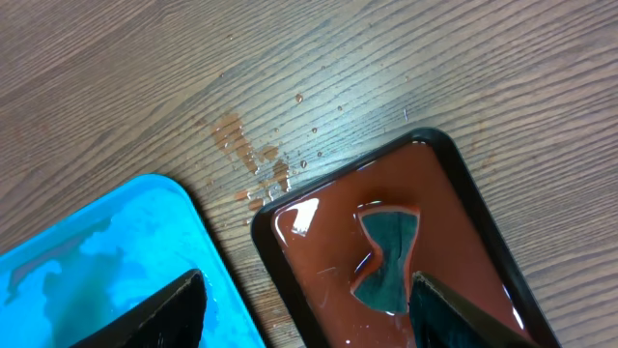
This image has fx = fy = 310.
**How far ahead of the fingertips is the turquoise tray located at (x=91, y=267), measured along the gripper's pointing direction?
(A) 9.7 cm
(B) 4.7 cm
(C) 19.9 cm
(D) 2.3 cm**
C

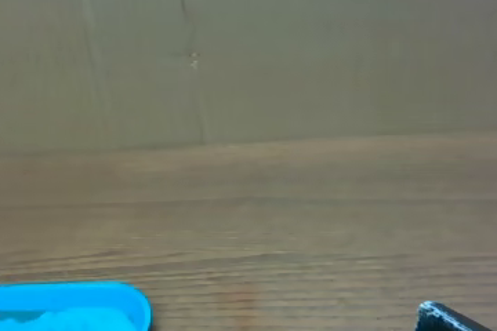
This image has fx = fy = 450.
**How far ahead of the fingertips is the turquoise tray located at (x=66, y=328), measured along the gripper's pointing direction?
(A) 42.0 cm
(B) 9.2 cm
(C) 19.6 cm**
C

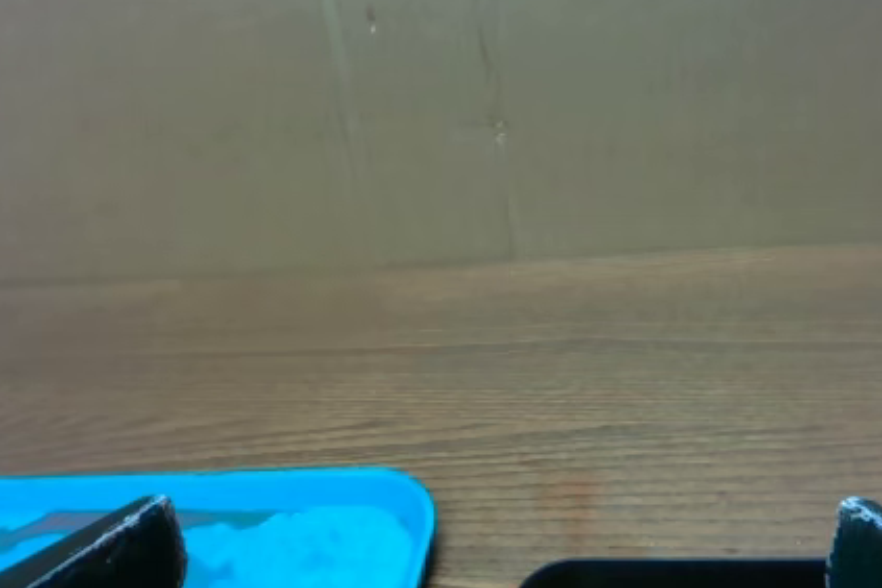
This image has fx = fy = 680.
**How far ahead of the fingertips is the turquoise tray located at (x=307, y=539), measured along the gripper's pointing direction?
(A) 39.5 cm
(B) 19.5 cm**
B

